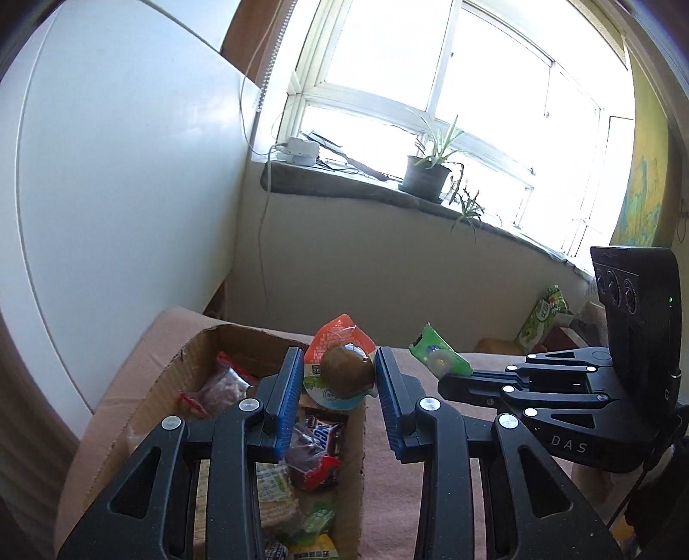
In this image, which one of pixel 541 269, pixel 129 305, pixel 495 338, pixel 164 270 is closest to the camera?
pixel 129 305

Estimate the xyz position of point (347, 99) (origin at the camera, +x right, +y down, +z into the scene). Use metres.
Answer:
(0.043, -0.978, 1.140)

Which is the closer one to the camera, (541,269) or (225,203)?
(225,203)

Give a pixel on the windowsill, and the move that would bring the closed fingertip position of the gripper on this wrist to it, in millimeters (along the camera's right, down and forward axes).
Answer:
(345, 188), offset (16, -292, 533)

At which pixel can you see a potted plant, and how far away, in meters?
(424, 175), 0.690 meters

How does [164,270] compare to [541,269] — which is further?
[541,269]

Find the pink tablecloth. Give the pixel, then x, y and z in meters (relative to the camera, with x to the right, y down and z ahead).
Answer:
[388, 496], at (0.045, 0.194, 0.185)

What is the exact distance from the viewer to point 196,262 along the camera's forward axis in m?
0.458

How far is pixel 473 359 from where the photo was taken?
40.6 centimetres

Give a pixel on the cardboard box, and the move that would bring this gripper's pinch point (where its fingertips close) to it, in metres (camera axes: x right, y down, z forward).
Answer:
(172, 379), offset (-0.146, 0.048, 0.060)

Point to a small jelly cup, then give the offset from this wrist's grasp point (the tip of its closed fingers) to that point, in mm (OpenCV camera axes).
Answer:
(345, 373), offset (3, 2, -22)

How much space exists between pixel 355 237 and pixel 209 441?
0.687 meters

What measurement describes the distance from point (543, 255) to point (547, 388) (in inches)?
37.65

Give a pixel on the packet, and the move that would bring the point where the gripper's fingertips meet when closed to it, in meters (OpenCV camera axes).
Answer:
[437,356], offset (0.064, 0.010, 0.028)

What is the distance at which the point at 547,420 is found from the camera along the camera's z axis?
0.083m

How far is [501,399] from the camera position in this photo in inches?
4.63

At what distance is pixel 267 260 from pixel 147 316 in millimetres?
456

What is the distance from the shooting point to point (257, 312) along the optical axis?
2.645ft

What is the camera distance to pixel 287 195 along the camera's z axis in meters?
0.658

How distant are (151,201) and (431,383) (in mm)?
438

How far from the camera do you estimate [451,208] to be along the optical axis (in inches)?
27.92

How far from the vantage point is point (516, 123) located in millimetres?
1221

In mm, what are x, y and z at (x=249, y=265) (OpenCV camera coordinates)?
(-258, -59, 736)
